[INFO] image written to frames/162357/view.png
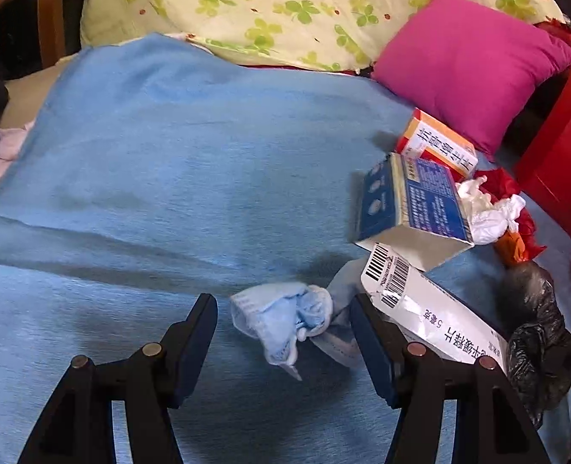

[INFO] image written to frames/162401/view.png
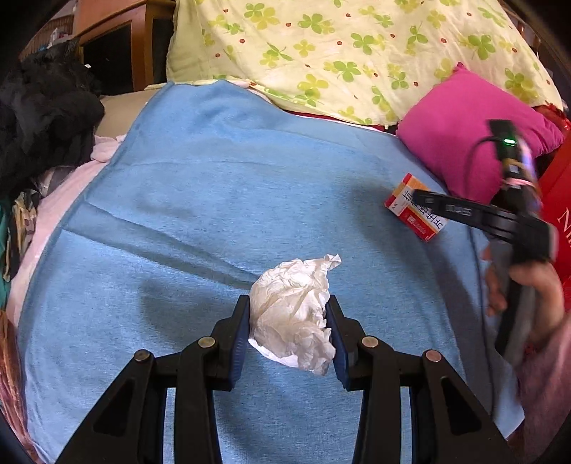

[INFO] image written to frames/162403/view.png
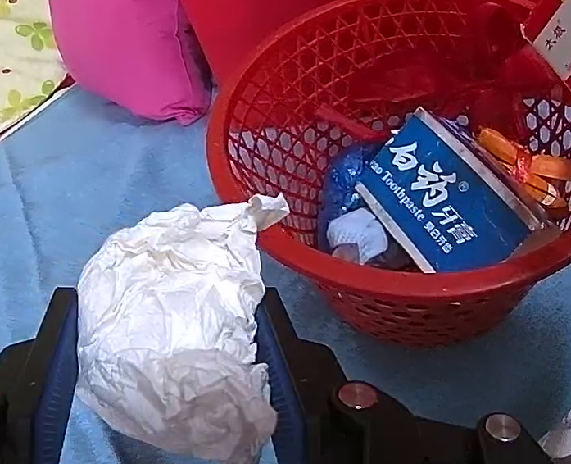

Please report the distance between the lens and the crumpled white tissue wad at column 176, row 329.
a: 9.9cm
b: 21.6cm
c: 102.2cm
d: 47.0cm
a

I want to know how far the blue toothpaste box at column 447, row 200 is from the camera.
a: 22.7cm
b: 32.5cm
a

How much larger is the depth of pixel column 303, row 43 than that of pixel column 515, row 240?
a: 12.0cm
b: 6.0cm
a

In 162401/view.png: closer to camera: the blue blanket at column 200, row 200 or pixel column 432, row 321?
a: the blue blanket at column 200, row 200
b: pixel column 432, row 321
b

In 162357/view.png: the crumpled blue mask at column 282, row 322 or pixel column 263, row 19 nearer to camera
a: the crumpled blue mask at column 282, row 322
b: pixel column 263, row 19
a

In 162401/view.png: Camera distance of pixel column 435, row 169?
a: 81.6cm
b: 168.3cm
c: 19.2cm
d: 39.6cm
d

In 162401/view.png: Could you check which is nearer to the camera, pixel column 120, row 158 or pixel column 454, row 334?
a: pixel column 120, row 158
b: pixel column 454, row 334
b

